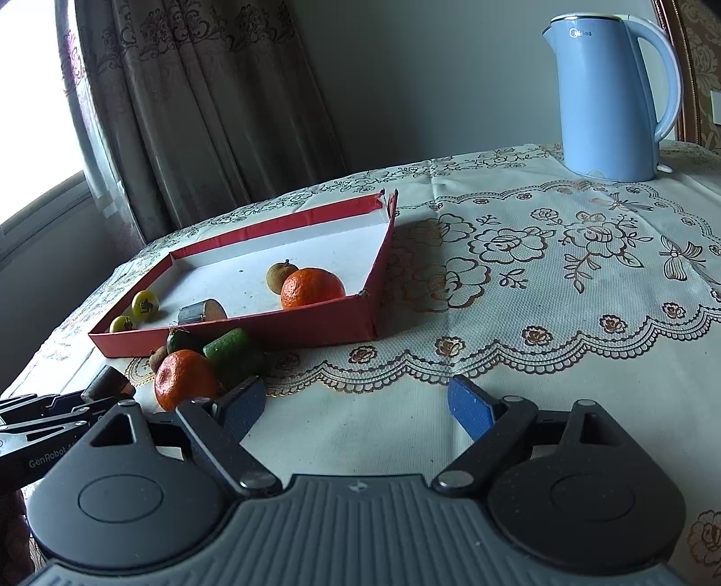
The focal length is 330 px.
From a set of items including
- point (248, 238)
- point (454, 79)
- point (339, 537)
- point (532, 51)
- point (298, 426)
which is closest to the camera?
point (339, 537)

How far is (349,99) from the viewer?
1107mm

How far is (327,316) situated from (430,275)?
0.307 ft

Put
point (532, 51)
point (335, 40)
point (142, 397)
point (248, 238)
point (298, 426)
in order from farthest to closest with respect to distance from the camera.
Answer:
point (335, 40)
point (532, 51)
point (248, 238)
point (142, 397)
point (298, 426)

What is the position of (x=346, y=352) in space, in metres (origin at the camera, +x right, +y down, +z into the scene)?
(-0.006, 0.032, 0.207)

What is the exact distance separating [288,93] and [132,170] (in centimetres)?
66.0

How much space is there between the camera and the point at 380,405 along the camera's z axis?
16.7cm

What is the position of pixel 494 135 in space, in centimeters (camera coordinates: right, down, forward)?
(42.8, -51.4, 90.0)

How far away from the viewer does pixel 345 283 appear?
276mm

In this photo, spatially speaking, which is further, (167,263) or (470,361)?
(167,263)

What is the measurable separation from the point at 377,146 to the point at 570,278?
43.81 inches

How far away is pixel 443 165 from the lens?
1.681 feet

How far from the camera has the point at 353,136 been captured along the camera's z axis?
1.195 m

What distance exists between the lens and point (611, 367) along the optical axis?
0.135 m

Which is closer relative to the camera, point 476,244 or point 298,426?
point 298,426

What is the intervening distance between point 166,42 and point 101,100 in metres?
0.265

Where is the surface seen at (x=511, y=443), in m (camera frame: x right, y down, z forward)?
(0.036, 0.033, 0.067)

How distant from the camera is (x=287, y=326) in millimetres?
207

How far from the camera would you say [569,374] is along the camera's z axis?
0.468 ft

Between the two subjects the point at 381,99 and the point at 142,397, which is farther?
the point at 381,99

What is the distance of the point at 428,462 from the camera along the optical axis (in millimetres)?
131

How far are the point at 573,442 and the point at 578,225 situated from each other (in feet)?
0.860

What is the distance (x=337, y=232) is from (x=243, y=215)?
0.312 m
